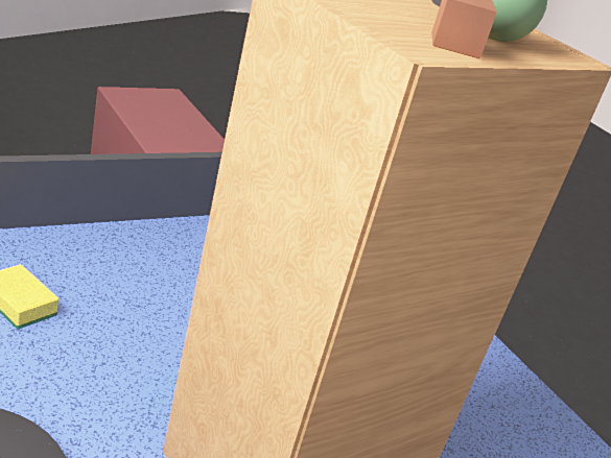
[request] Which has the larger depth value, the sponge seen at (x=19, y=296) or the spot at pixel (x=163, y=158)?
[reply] the spot at pixel (x=163, y=158)
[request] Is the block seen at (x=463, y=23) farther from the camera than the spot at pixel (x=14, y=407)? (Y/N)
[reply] N
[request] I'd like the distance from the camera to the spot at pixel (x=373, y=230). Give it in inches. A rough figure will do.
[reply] 25 in
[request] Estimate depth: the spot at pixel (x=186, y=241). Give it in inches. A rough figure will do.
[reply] 57 in
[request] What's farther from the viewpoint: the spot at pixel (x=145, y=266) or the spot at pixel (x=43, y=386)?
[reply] the spot at pixel (x=145, y=266)
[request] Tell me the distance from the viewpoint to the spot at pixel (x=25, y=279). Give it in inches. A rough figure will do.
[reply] 47 in
